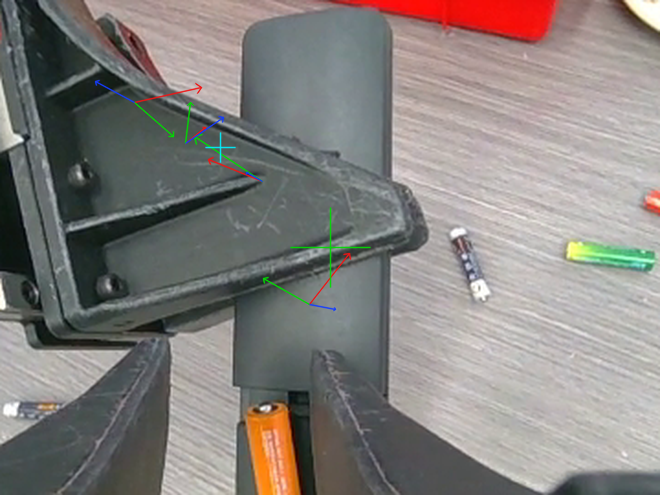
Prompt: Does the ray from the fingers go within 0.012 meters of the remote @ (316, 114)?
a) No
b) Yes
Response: a) No

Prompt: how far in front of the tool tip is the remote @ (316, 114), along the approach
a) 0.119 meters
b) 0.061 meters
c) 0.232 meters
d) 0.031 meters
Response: b) 0.061 meters

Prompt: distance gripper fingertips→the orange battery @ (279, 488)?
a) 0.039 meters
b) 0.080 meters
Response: a) 0.039 meters

